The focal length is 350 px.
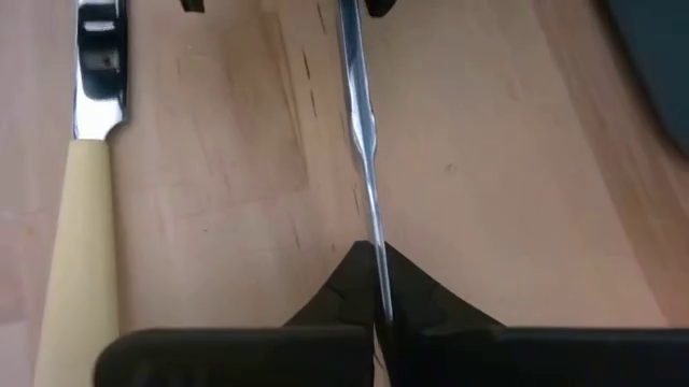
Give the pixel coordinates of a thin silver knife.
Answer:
(359, 128)

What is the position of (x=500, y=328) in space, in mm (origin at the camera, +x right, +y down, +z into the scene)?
(17, 14, 37)

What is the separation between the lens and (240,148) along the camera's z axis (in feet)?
0.39

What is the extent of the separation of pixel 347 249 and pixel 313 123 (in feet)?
0.15

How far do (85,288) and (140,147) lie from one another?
0.151ft

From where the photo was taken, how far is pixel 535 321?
119 millimetres

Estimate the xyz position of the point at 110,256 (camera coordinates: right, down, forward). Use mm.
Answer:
(-69, 18, 103)

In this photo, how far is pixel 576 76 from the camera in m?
0.14

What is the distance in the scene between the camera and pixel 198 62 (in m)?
0.13

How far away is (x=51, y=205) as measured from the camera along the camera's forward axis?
0.11 m

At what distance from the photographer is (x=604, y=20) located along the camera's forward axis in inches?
5.82

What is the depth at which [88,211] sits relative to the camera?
10.3 centimetres

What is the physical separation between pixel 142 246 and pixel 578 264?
0.15m

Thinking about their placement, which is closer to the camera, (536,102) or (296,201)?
(296,201)

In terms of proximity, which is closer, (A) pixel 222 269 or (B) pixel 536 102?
(A) pixel 222 269

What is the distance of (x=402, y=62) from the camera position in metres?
0.13

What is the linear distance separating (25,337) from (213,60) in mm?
104
